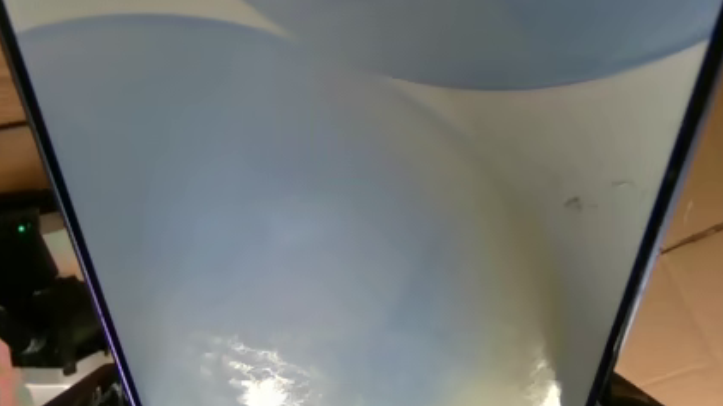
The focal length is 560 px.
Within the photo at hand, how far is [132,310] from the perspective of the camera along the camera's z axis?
7.9 centimetres

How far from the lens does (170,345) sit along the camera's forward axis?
8.2 cm

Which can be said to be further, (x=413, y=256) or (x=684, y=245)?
(x=684, y=245)

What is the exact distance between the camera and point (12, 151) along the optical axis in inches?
17.96

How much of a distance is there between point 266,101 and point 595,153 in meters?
0.038

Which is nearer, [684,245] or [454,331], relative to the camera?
[454,331]

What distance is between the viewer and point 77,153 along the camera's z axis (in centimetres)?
6.8

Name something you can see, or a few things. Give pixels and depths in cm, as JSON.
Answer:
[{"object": "phone", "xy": [365, 196], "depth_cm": 6.8}]

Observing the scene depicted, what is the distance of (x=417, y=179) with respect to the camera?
6.7 centimetres

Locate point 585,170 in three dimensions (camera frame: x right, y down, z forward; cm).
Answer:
(2.6, -0.4, 6.5)

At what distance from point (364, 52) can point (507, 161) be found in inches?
0.83

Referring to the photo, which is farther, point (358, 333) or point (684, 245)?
point (684, 245)

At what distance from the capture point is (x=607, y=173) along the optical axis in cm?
6.5

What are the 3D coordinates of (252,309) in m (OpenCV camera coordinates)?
(-0.015, 0.015, 0.078)

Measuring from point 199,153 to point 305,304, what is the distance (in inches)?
1.00

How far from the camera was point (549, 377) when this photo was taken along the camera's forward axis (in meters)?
0.082

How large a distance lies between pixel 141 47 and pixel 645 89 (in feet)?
0.181

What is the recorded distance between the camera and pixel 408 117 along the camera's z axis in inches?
2.50
